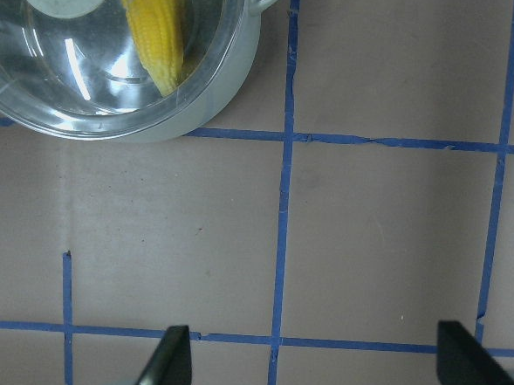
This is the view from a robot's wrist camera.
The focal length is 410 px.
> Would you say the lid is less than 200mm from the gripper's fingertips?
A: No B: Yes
A
